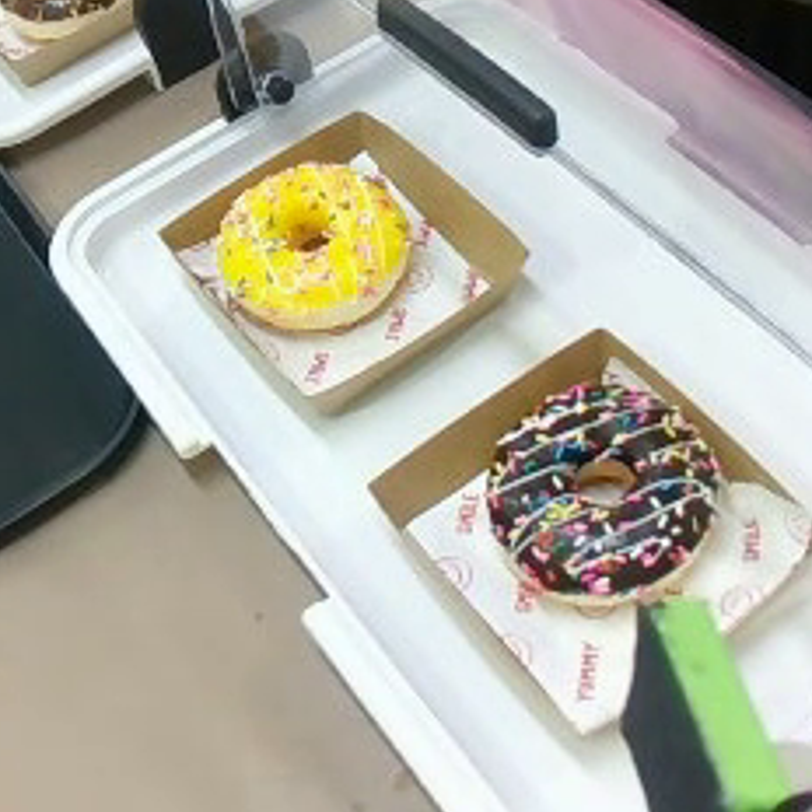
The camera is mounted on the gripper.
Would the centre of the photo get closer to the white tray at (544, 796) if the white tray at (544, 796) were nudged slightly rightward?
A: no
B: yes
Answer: A
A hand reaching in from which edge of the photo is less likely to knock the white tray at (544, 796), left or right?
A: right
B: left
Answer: B
